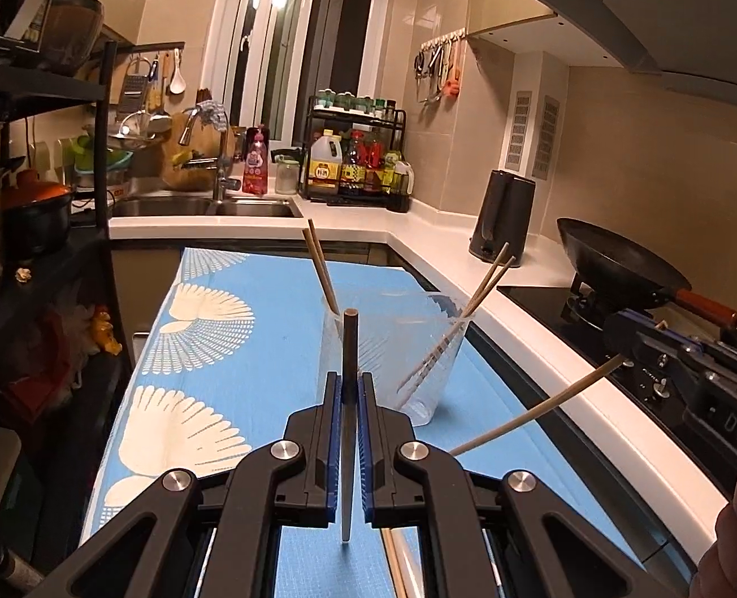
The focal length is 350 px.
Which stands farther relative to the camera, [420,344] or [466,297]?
[466,297]

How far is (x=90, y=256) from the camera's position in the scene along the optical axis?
2.079ft

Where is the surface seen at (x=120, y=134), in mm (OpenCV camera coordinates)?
(-840, -565, 861)

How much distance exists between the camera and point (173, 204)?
1.122 meters

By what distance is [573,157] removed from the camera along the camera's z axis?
3.181 ft

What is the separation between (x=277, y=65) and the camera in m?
1.239

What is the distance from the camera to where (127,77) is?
93.2cm

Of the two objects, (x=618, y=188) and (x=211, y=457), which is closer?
(x=211, y=457)

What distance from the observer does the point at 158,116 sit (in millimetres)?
1032

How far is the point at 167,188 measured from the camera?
119.2cm

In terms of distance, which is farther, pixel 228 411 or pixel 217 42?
pixel 217 42

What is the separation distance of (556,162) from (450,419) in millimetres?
1062

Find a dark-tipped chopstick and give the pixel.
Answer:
(350, 346)

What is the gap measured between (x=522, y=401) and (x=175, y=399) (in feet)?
1.615

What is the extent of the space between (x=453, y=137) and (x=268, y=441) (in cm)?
106.5

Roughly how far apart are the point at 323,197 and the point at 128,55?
1075 millimetres

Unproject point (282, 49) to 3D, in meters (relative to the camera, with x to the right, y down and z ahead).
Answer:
(-0.365, -1.099, 1.209)

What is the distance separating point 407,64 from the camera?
130.4cm
